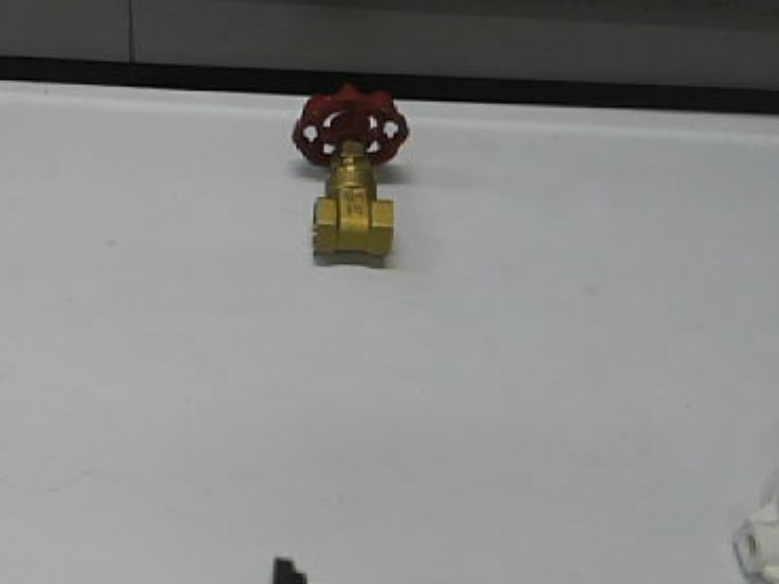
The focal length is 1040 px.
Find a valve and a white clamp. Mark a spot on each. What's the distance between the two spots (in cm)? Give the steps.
Valve: pixel (350, 130), depth ≈ 47.2 cm
White clamp: pixel (777, 551), depth ≈ 35.7 cm
Difference in the image plane ≈ 22.3 cm
Depth difference = 47.2 − 35.7 = 11.5 cm
Straight-line distance = √(difference in the image plane² + depth difference²) = √(22.3² + 11.5²) = 25.1 cm
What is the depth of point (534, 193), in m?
0.49
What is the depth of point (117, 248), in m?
0.46
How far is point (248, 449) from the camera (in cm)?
39.1
